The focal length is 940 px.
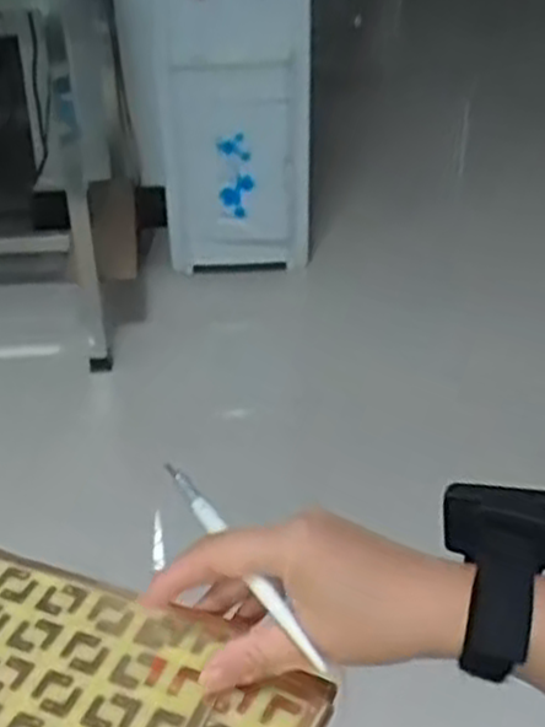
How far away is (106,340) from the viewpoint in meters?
1.554

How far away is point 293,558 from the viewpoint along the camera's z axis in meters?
0.410

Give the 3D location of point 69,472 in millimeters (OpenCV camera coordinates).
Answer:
(-361, 193, 1650)

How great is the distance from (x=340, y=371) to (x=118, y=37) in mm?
727

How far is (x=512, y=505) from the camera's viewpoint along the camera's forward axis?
0.441 m

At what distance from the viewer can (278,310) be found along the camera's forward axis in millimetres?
1821

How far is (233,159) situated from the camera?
65.45 inches

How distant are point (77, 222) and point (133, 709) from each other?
3.731 ft

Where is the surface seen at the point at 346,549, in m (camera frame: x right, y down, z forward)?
(0.032, 0.082, 0.415)

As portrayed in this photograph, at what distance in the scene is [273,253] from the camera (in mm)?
1774

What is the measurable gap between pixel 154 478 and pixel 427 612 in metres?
1.268

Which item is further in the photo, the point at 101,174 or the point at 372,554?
the point at 101,174

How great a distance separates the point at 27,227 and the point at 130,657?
1.763 m

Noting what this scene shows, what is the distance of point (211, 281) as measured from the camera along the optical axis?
1.814 metres

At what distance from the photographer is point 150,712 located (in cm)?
41.5

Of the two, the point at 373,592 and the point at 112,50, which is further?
the point at 112,50

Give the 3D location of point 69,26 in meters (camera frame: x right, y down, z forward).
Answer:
(-0.369, -0.610, 1.707)

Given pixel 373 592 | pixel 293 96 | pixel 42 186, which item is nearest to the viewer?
pixel 373 592

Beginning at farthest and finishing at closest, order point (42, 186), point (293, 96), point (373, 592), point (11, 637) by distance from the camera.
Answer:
point (42, 186), point (293, 96), point (11, 637), point (373, 592)

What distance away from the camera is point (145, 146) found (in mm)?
1754

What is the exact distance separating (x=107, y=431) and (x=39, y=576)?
112.9 cm

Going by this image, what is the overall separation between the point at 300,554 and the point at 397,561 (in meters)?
0.043

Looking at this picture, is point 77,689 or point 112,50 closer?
point 77,689
